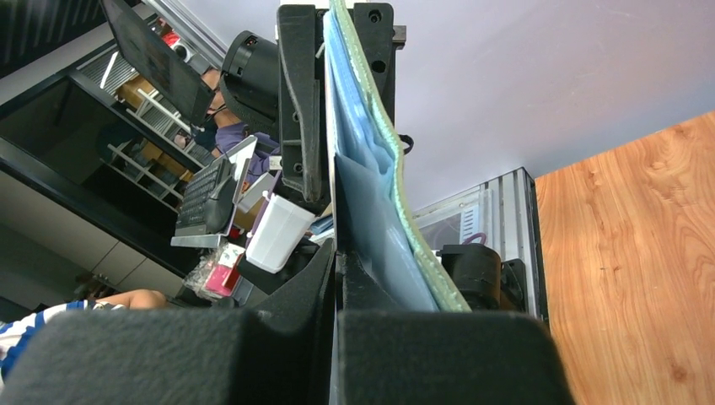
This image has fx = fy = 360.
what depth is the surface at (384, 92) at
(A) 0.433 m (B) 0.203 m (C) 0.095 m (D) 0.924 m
B
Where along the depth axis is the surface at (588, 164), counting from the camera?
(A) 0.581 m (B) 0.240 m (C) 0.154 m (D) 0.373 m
A
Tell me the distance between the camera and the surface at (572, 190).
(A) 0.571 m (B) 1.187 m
A
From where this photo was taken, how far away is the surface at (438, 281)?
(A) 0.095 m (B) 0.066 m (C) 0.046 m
A
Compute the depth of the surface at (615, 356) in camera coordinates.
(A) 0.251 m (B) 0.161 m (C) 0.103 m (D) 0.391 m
D
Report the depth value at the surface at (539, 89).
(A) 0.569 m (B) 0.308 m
A
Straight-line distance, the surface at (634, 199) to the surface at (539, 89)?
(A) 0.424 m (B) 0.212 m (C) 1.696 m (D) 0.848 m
B
